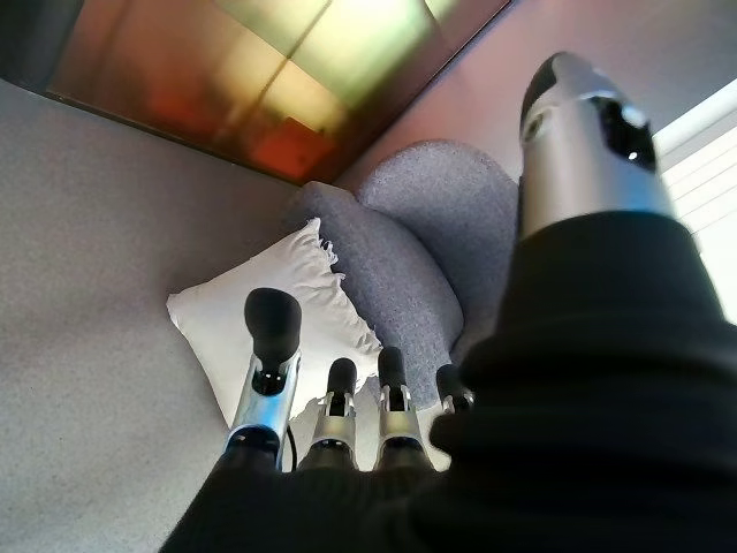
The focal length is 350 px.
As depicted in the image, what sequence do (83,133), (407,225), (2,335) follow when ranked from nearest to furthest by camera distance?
(2,335)
(83,133)
(407,225)

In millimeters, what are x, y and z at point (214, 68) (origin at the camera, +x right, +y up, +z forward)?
(-466, 649, 1074)

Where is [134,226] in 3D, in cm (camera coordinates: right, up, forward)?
(-58.2, 13.9, 87.9)

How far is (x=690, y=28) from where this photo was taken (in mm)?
1128

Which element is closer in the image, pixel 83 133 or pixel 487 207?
pixel 83 133

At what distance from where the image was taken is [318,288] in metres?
0.765

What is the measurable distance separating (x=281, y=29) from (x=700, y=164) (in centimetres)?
168.5

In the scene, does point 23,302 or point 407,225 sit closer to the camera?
point 23,302

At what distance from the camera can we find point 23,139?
0.783 metres

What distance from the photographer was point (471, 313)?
3.884 feet

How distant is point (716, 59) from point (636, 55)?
0.738 feet

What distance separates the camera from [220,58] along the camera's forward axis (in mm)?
1057

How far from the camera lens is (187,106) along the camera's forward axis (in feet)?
3.694

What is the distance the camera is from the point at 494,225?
1257 mm

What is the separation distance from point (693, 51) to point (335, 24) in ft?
3.790

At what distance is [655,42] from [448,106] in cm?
71.4

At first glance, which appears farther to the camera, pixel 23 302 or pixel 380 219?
pixel 380 219

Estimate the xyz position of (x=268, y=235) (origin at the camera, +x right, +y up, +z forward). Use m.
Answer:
(-0.353, 0.167, 1.255)

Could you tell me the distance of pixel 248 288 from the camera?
30.35 inches

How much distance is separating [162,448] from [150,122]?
971 mm

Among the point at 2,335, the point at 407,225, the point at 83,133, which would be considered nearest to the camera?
the point at 2,335

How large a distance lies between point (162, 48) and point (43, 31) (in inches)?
10.20

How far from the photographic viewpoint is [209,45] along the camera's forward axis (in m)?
1.014
